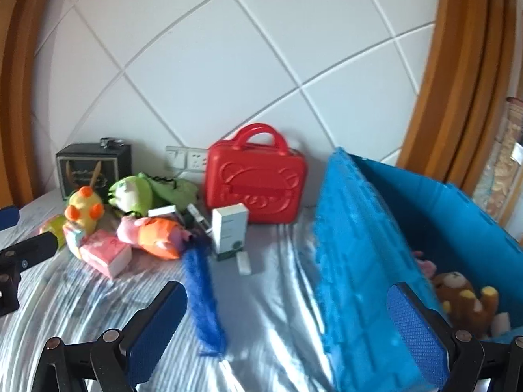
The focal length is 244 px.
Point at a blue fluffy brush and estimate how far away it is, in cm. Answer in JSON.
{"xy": [204, 298], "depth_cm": 43.7}
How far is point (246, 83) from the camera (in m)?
0.67
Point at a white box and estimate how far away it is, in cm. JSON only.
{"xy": [229, 229], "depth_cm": 54.8}
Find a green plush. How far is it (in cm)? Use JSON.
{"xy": [133, 193], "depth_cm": 50.8}
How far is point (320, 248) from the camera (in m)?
0.54
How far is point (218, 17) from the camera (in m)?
0.53
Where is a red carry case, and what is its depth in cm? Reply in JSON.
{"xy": [257, 180], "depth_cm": 66.2}
